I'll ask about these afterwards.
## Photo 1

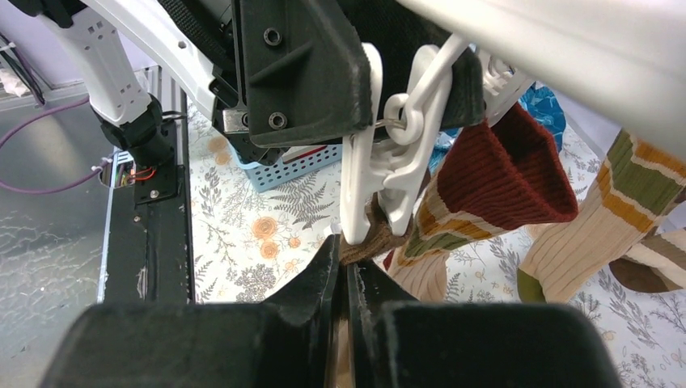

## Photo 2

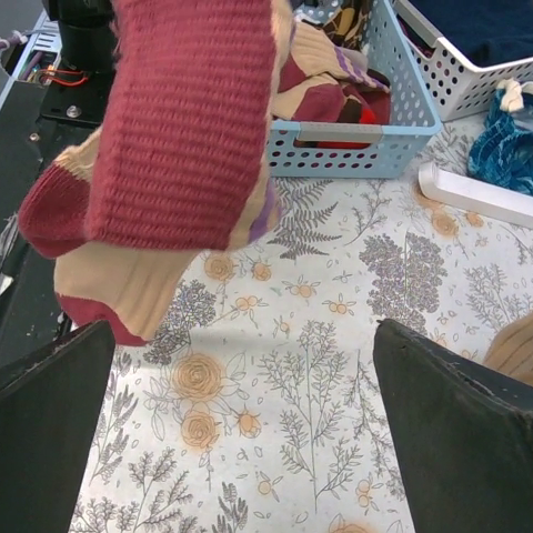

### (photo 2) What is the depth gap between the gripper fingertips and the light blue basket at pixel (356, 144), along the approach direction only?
Roughly 31.7 centimetres ahead of the tips.

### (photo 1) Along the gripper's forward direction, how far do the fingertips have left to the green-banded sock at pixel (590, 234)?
It's 8.7 centimetres.

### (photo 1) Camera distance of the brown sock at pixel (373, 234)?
10.2 centimetres, roughly.

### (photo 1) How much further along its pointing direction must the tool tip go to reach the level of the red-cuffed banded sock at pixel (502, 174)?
Looks like 1.6 centimetres.

